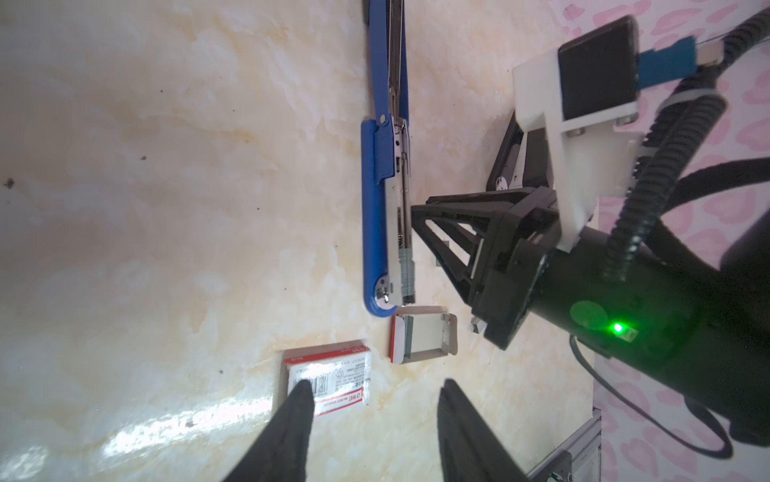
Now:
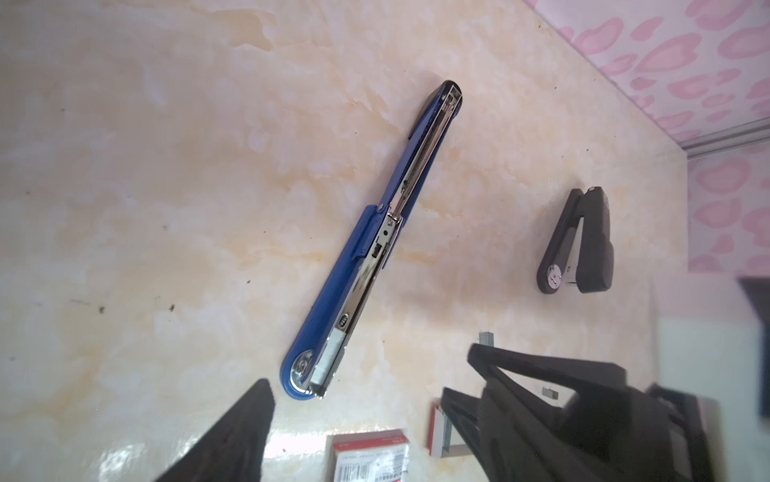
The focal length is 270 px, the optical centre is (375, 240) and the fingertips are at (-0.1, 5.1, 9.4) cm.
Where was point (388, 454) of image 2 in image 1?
[347, 363]
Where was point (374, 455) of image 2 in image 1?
[332, 366]
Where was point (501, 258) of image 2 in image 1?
[455, 167]
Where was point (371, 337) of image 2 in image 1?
[322, 241]
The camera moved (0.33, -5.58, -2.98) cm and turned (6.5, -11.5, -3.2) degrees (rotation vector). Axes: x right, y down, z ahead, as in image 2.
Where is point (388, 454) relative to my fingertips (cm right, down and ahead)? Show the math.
Same point in image 1: (347, 363)
Lens distortion: small, but non-square pixels can throw off triangulation
Estimated depth: about 22.0 cm
Right of the camera: about 1.1 cm
Down from the camera: about 16.3 cm
Offset = (right, down, depth) - fingertips = (1.1, 16.3, 22.0) - (-0.1, 5.1, 9.4) = (1.2, 11.2, 12.6) cm
Would closing now pinch that exact spot? no
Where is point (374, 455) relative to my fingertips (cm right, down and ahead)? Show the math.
Same point in image 1: (332, 366)
Lens distortion: small, but non-square pixels can throw off triangulation
Estimated depth: about 21.5 cm
Right of the camera: about 0.0 cm
Down from the camera: about 16.0 cm
Offset = (right, down, depth) - fingertips = (0.0, 16.0, 21.5) - (-0.1, 5.1, 9.4) = (0.1, 10.9, 12.1) cm
Would closing now pinch that exact spot? no
